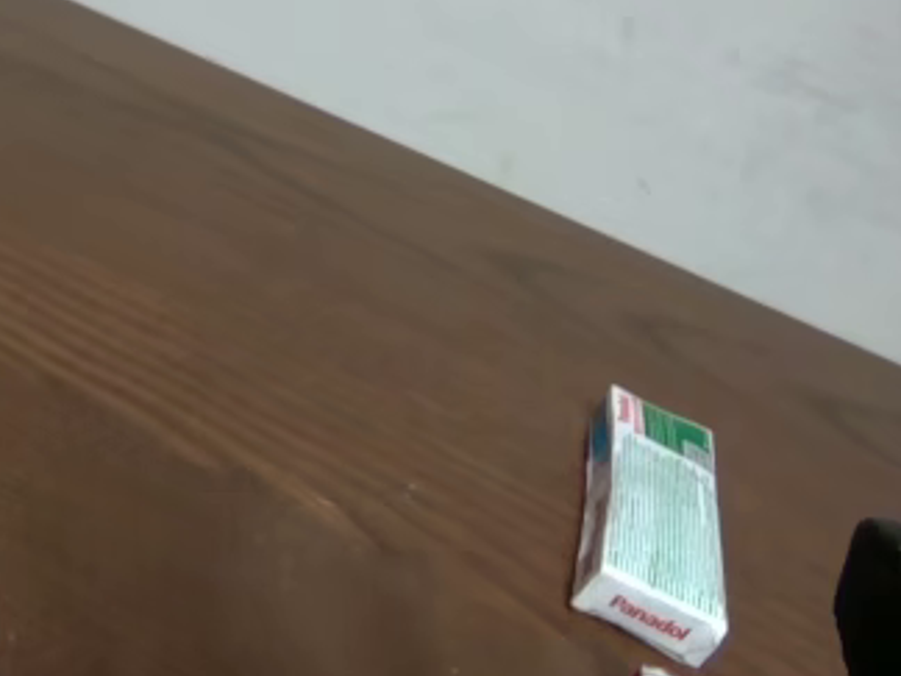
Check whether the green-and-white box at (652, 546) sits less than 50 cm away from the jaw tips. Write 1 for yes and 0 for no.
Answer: 1
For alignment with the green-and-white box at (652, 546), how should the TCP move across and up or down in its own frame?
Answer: 9.5 cm right, 16.7 cm down
